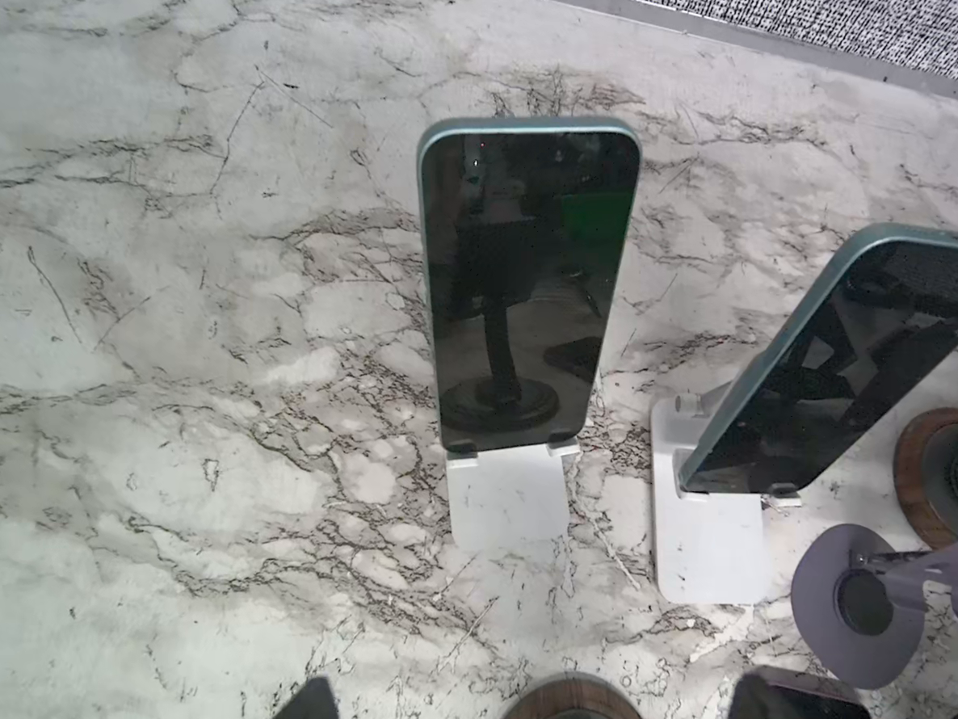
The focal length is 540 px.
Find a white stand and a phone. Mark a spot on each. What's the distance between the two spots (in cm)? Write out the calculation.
White stand: at (505, 485), depth ~ 30.0 cm
Phone: at (909, 288), depth ~ 17.8 cm
Offset in the image plane ~ 15.8 cm
Depth offset = 30.0 - 17.8 = 12.2 cm
Total distance = sqrt(offset in the image plane**2 + depth offset**2) = sqrt(15.8**2 + 12.2**2) = 20.0 cm
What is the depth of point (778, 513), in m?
0.327
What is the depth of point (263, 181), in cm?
32.6
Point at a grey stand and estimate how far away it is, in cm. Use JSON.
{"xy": [860, 607], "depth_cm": 31.7}
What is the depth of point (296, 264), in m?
0.317
